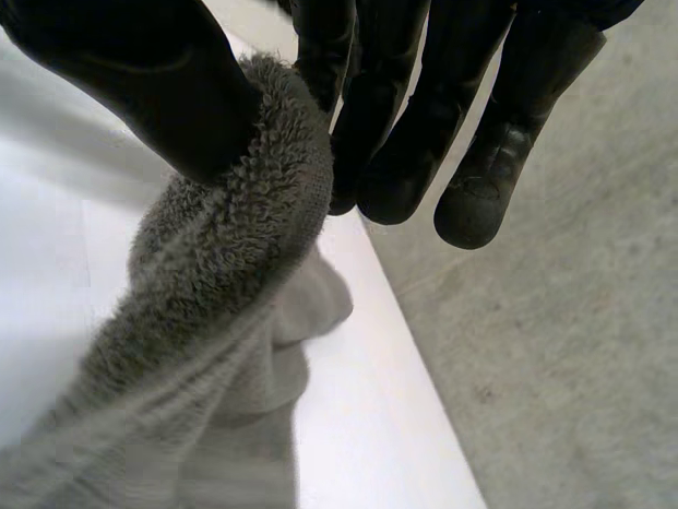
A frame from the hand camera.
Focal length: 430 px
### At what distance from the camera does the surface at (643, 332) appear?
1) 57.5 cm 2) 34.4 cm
1)

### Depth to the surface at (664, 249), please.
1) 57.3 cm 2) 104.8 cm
1)

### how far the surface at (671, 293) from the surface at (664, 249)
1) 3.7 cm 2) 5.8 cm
2)

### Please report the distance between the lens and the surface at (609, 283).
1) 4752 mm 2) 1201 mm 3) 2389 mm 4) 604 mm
4)

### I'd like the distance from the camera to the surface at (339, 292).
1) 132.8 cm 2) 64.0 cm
2)

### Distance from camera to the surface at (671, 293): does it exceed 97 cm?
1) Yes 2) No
2)

